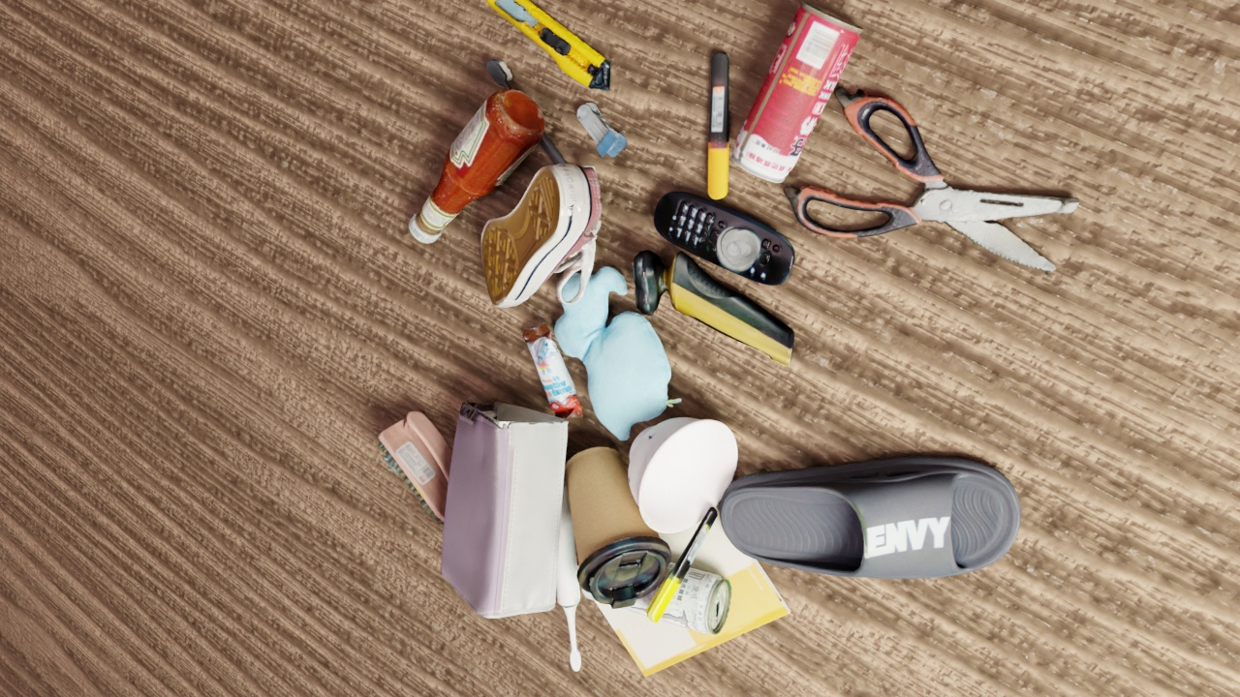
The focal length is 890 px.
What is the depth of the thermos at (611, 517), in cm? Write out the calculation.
Edges: (570, 459), (643, 598)
Physical size parallel to the image plane ≈ 15.4 cm
Size in pixels = √((643 − 570)² + (598 − 459)²) = 157 px
Depth = focal length × physical size ÷ size in pixels = 890 × 15.4 ÷ 157 = 87.3 cm
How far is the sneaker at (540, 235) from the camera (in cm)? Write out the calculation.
Edges: (596, 175), (485, 285)
Physical size parallel to the image plane ≈ 14.6 cm
Size in pixels = √((596 − 485)² + (285 − 175)²) = 156 px
Depth = focal length × physical size ÷ size in pixels = 890 × 14.6 ÷ 156 = 83.3 cm
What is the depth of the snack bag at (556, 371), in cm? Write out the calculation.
Edges: (536, 325), (570, 418)
Physical size parallel to the image plane ≈ 10.3 cm
Size in pixels = √((570 − 536)² + (418 − 325)²) = 99 px
Depth = focal length × physical size ÷ size in pixels = 890 × 10.3 ÷ 99 = 92.6 cm
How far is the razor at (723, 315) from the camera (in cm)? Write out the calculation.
Edges: (632, 272), (793, 330)
Physical size parallel to the image plane ≈ 15.4 cm
Size in pixels = √((793 − 632)² + (330 − 272)²) = 171 px
Depth = focal length × physical size ÷ size in pixels = 890 × 15.4 ÷ 171 = 80.2 cm
